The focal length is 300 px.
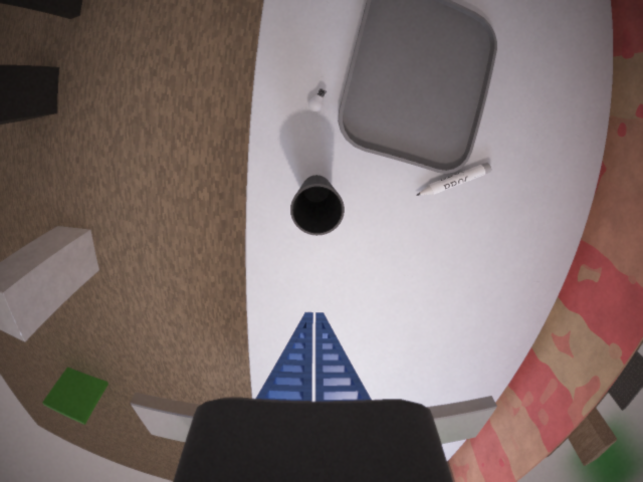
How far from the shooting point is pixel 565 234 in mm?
502

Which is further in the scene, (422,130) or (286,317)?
(286,317)

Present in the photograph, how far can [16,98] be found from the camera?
75.3cm

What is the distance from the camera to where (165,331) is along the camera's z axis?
165.5cm

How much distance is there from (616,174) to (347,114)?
62.0cm

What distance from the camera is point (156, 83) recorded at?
3.606 ft

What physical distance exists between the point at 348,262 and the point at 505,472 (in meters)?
0.860

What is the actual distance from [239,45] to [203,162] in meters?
0.558

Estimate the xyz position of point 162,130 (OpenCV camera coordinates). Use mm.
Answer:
(-748, -522, 1190)

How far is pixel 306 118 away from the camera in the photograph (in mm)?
415

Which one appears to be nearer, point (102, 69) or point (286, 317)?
point (286, 317)

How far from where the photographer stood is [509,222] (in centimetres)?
48.8

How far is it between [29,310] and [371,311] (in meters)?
1.485

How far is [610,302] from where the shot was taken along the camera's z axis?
1.374 ft

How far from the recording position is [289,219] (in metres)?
0.477

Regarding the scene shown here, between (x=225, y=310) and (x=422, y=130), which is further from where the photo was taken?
(x=225, y=310)

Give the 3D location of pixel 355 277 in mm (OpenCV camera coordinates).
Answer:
(60, 65, 523)
